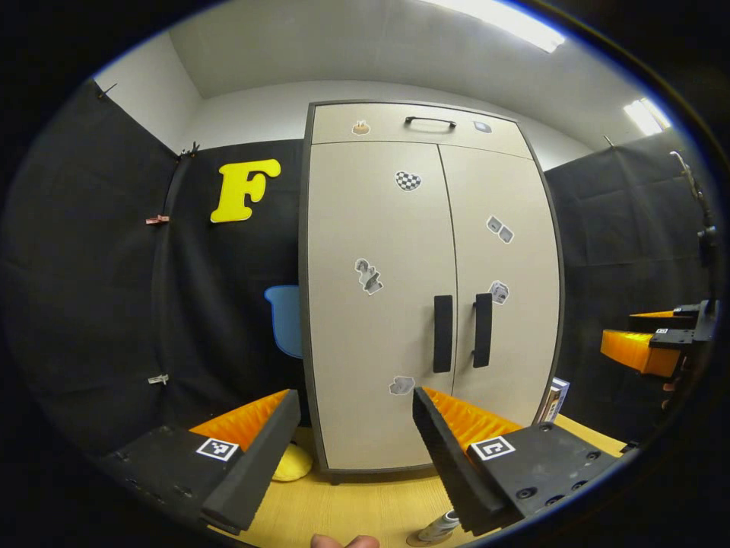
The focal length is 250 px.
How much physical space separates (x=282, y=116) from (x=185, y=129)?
2.104 ft

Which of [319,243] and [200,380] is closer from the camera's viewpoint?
[319,243]

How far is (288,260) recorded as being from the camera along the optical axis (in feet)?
2.991

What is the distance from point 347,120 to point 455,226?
14.05 inches

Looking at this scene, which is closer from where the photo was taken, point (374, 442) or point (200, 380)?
point (374, 442)

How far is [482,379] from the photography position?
38.6 cm

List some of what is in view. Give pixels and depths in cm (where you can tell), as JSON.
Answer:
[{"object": "dark handles", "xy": [442, 333], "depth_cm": 37.7}, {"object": "dark handle", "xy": [429, 120], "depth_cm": 43.9}, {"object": "wooden tabletop", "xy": [357, 510]}, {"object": "small box", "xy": [557, 399]}, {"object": "pale bottle", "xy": [436, 527]}]

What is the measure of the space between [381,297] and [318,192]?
0.247 metres

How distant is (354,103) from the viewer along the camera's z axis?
45.9cm

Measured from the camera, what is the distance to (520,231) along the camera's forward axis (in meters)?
0.411

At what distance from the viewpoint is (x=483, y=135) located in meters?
0.435

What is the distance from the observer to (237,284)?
868 millimetres

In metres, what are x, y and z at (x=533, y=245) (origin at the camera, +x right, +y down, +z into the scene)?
(0.345, -0.067, 0.409)

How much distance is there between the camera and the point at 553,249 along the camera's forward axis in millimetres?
405

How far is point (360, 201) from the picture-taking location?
423mm

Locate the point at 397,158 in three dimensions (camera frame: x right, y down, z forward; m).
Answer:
(0.066, -0.259, 0.431)

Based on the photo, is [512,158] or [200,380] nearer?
[512,158]

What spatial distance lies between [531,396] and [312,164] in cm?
73.7
